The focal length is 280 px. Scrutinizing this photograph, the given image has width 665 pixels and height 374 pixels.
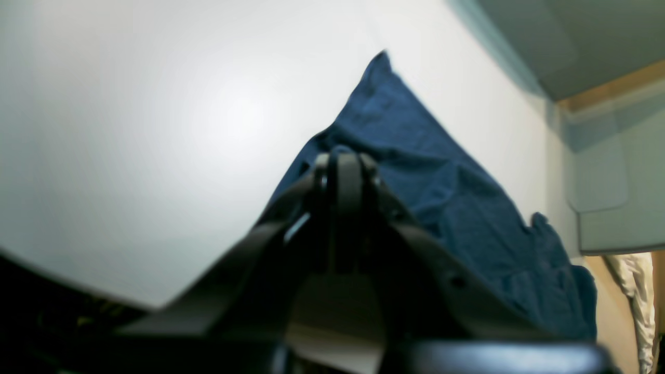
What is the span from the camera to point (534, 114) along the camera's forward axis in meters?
0.643

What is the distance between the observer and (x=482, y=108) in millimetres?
526

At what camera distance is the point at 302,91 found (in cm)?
31.6

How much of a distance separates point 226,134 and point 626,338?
1.017 metres

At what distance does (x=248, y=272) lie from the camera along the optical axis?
0.210 ft

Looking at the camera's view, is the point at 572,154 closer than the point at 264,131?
No

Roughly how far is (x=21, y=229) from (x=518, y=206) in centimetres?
62.0

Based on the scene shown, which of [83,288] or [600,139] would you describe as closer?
[83,288]

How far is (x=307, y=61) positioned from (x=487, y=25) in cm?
53.4

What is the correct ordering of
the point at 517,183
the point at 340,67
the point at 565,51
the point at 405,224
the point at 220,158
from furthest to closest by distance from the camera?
the point at 565,51
the point at 517,183
the point at 340,67
the point at 220,158
the point at 405,224

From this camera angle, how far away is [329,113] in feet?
1.075

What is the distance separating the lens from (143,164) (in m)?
0.219

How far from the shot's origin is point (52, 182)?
0.616ft

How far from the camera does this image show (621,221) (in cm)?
61.7

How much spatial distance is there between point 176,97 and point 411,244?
0.254 meters

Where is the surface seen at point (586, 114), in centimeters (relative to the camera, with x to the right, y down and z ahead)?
(69.4, -21.3, 78.0)

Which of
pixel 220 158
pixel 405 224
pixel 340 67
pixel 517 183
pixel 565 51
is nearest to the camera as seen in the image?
pixel 405 224

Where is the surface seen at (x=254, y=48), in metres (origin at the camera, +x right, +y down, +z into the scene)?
(-0.090, -0.151, 0.300)

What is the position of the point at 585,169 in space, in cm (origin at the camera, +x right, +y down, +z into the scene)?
(63.7, -5.4, 72.0)

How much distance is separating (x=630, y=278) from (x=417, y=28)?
2.902 ft

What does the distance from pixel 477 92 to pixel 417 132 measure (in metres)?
0.223

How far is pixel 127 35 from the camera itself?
0.240 meters
